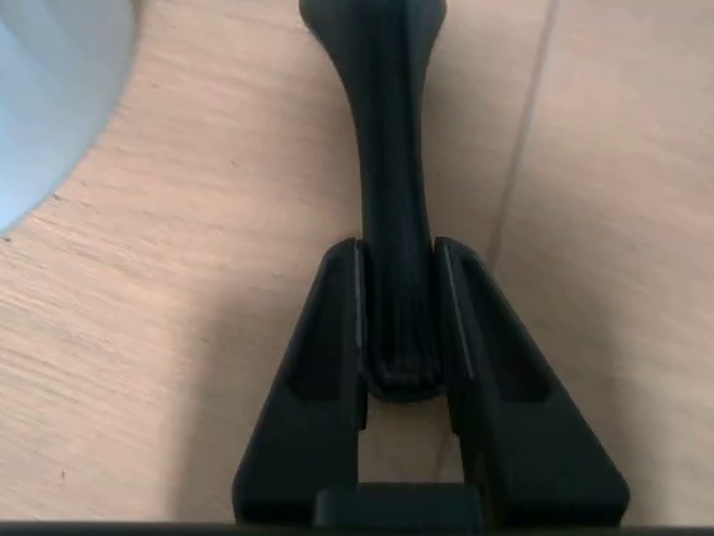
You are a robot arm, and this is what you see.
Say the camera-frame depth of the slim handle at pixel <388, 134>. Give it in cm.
Around 13.6 cm.

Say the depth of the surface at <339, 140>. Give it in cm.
Around 16.2 cm.

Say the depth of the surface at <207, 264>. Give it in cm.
Around 15.0 cm.

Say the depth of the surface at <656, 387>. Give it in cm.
Around 13.5 cm.

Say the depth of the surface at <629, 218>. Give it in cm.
Around 15.6 cm.

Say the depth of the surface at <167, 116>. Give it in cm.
Around 16.7 cm.

